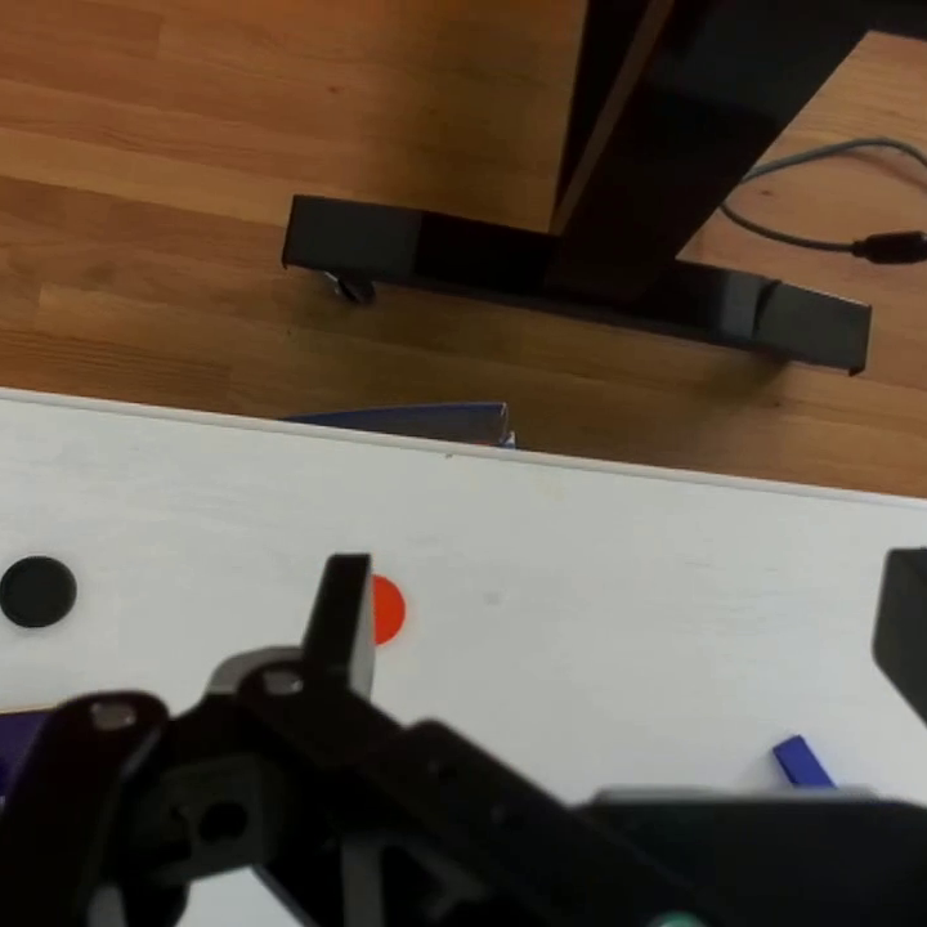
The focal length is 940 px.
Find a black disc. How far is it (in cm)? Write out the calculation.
Position in the image: (39, 583)
Endpoints: (36, 556), (36, 627)
Size in pixels = 627 - 556 = 71 px
Physical size ≈ 3.1 cm
Distance from the camera = focal length * physical size / size in pixels = 940 * 3.1 / 71 = 41.0 cm
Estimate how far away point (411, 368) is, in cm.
110.4
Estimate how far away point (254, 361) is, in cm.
110.0
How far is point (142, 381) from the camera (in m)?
1.093
